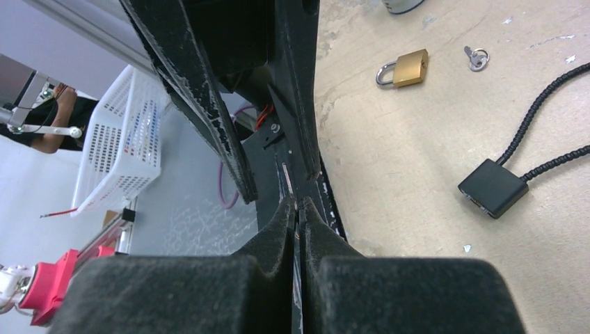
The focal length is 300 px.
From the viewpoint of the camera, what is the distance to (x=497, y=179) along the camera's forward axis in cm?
21.5

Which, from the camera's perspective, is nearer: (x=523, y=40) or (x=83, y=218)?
(x=523, y=40)

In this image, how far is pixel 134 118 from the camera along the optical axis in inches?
25.83

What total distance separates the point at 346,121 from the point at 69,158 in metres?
2.96

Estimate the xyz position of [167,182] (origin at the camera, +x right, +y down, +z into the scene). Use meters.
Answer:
(-0.287, 0.023, 0.648)

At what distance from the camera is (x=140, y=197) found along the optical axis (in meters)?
0.72

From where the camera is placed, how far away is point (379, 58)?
36.9 cm

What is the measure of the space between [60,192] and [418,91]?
287.7 centimetres

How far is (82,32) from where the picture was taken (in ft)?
1.97

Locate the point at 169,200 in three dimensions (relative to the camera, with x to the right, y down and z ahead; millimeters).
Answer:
(-265, 57, 608)

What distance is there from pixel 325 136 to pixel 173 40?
28.1 centimetres

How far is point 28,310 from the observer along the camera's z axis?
30.13 inches

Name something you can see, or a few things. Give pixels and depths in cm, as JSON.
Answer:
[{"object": "brass padlock", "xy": [403, 68], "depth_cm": 31.9}]

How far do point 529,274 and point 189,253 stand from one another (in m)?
0.43

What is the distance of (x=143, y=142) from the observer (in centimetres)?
66.4

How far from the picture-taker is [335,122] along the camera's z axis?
0.38 metres

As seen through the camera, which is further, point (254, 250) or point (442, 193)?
point (442, 193)

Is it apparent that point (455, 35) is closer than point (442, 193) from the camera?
No
